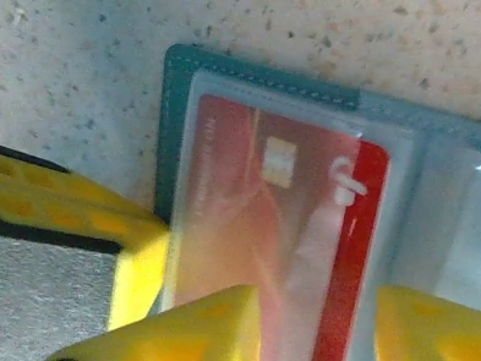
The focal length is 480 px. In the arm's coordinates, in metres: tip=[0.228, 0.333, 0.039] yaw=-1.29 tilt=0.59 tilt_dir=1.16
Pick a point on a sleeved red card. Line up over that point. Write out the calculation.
Sleeved red card: at (290, 219)
Where the gripper would land: (361, 267)
Gap right in the picture ≈ -0.018 m
Gap up in the picture ≈ 0.010 m
Picture right, in the arm's axes = (cos(yaw), sin(yaw)) = (cos(-1.29), sin(-1.29)) = (0.277, -0.961)
Picture up, in the arm's axes = (-sin(yaw), cos(yaw)) = (0.961, 0.277)
Move = gap right * picture right + gap up * picture up = -0.018 * (0.277, -0.961) + 0.010 * (0.961, 0.277) = (0.005, 0.020) m
Goal = tip + move = (0.228, 0.333) + (0.005, 0.020) = (0.233, 0.353) m
Distance to move = sqrt(0.005^2 + 0.020^2) = 0.021 m
Lined up before the move (within 0.02 m)? 0.021 >= 0.02, so no
